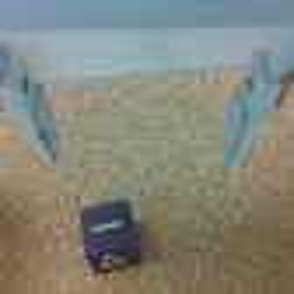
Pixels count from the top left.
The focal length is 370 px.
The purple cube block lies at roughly 23.6 centimetres from the camera.
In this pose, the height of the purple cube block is 3.5 centimetres.
